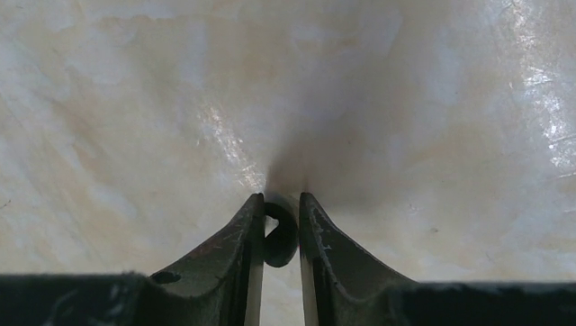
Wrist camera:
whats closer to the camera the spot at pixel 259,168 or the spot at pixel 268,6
The spot at pixel 268,6
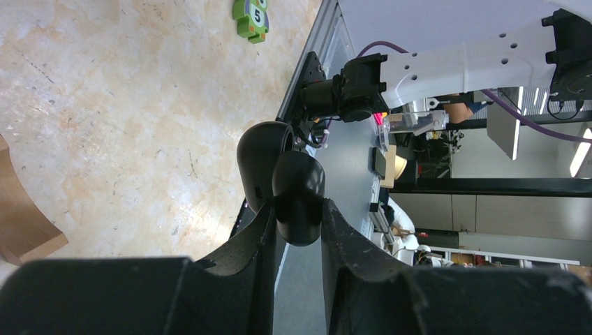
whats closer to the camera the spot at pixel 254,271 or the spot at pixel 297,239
The spot at pixel 254,271
